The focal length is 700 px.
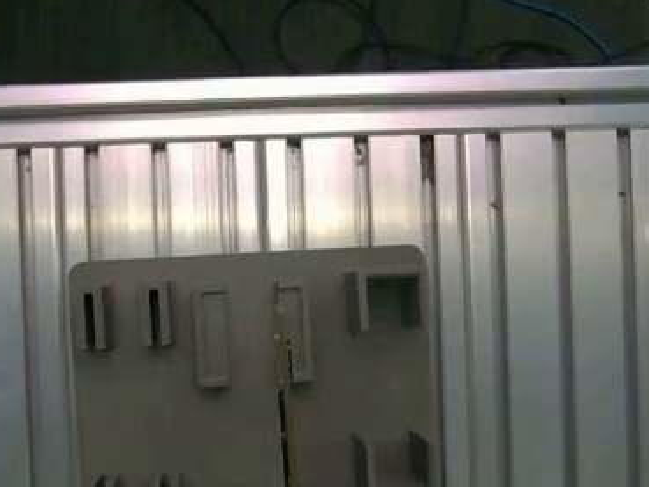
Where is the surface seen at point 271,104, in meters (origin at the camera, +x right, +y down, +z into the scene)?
(-0.032, -0.082, 0.427)

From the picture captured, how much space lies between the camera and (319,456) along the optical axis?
397 mm

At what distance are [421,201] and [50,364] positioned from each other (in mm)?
240

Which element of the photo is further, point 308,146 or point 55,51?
point 55,51

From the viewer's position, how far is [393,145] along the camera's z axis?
1.404 feet

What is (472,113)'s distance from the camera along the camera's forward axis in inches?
17.11

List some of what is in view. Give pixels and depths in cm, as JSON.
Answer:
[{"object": "slatted metal table", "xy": [593, 408], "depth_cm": 42.7}]

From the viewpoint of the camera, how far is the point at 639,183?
44.3 centimetres

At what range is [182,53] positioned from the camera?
127.8cm

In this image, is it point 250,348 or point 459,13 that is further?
point 459,13

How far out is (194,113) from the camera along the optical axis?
42.2 cm

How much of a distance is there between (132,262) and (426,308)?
0.167 meters

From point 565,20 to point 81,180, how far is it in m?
1.185

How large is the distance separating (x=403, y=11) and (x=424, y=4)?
41mm

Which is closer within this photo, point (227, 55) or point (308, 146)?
point (308, 146)

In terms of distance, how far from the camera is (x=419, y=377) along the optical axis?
1.343ft

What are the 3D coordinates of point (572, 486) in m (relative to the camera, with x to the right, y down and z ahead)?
(0.149, 0.146, 0.421)

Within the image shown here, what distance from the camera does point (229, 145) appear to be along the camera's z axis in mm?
422
